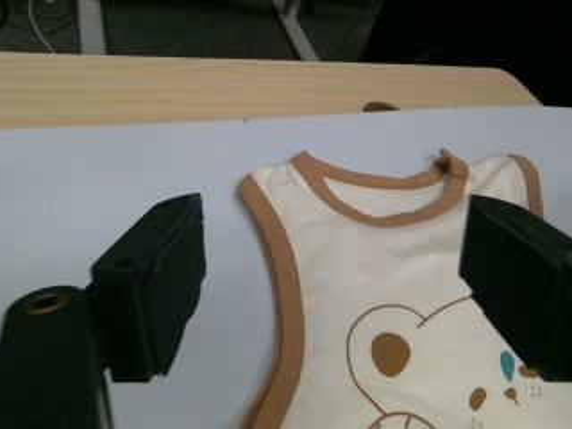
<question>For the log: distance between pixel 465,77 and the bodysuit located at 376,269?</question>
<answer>Approximately 0.332 m.</answer>
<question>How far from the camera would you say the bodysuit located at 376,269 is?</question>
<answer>Approximately 0.226 m.</answer>
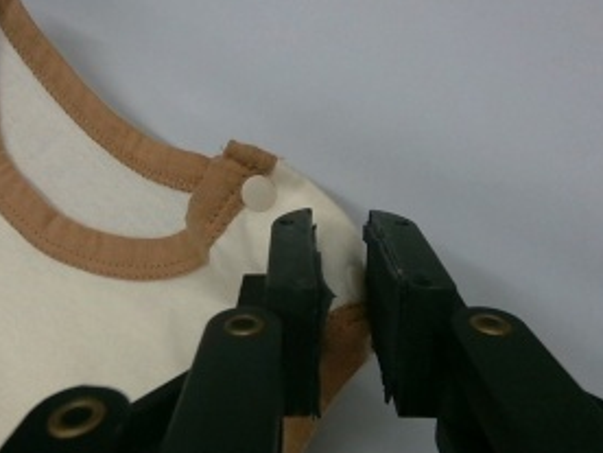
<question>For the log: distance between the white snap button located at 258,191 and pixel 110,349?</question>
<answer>Approximately 0.065 m.</answer>
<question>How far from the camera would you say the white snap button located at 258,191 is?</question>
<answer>Approximately 0.113 m.</answer>
